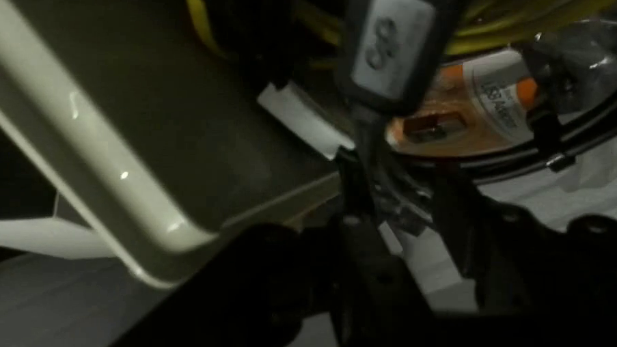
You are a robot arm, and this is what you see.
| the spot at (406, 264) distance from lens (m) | 0.095 |
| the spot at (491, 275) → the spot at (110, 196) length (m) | 0.091 |
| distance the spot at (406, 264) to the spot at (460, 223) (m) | 0.052 |
